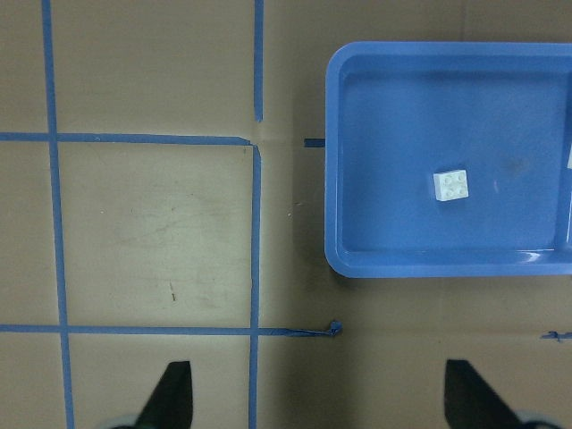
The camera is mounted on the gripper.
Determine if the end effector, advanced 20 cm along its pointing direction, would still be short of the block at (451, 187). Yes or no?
Yes.

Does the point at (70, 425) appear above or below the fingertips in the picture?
Below.

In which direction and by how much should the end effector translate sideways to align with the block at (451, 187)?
Right: 17.7 cm.

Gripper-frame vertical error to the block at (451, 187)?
Up: 5.4 cm.

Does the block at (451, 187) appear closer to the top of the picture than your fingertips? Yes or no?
Yes.

